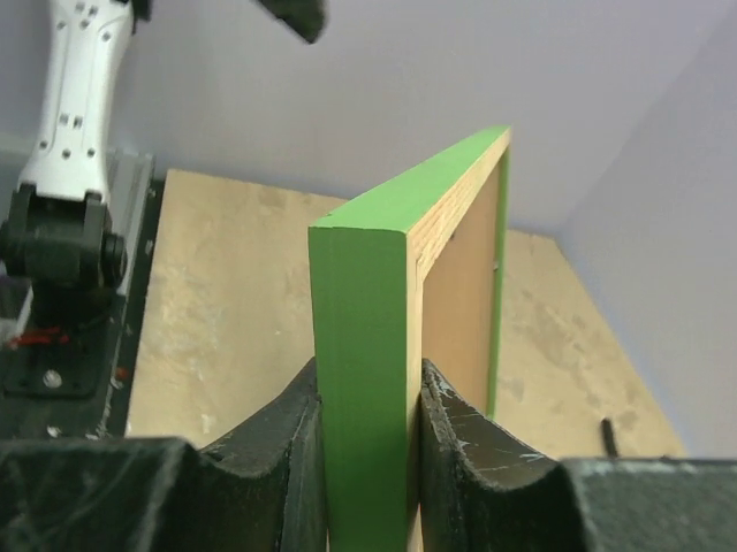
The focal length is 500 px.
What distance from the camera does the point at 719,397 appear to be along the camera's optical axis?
0.649 metres

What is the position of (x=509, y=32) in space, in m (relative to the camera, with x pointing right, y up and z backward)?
(0.193, 0.333, -0.680)

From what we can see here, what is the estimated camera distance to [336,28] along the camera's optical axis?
64.0cm

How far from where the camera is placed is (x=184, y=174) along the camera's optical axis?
2.382 ft

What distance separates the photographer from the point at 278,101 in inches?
27.40

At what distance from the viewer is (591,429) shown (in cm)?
63.8

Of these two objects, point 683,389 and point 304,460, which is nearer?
point 304,460

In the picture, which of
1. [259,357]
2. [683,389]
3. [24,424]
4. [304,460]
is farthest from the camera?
[683,389]

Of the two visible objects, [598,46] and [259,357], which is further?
[598,46]

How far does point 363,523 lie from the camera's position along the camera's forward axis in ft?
0.360

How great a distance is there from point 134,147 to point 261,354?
377mm

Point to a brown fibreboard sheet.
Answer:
(461,276)

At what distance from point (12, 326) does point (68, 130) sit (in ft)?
0.654

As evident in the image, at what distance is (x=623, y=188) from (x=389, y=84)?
0.447 meters

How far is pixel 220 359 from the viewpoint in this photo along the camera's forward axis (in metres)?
0.531

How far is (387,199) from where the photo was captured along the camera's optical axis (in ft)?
0.387

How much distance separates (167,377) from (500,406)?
0.387m

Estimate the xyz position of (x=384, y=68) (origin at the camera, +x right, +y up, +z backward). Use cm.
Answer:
(2.1, 28.5, -68.8)
